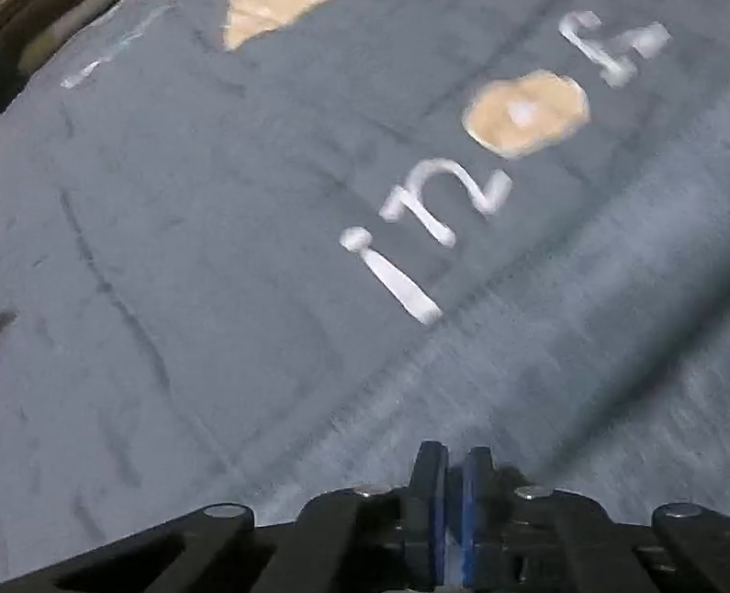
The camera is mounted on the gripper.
Input: I'd like the distance from the camera to point (556, 475).
[A] 9.5 inches
[B] 6.3 inches
Output: [B] 6.3 inches
Input: I'd like the distance from the camera to point (410, 136).
[A] 13.3 inches
[B] 24.3 inches
[C] 4.0 inches
[D] 7.3 inches
Output: [A] 13.3 inches
Input: I'd like the distance from the camera to point (357, 293).
[A] 7.0 inches
[B] 10.9 inches
Output: [B] 10.9 inches
Input: I'd like the distance from the camera to point (697, 531).
[A] 3.2 inches
[B] 5.8 inches
Output: [A] 3.2 inches
Input: I'd like the distance from the camera to point (454, 56).
[A] 25.9 inches
[B] 14.9 inches
Output: [B] 14.9 inches
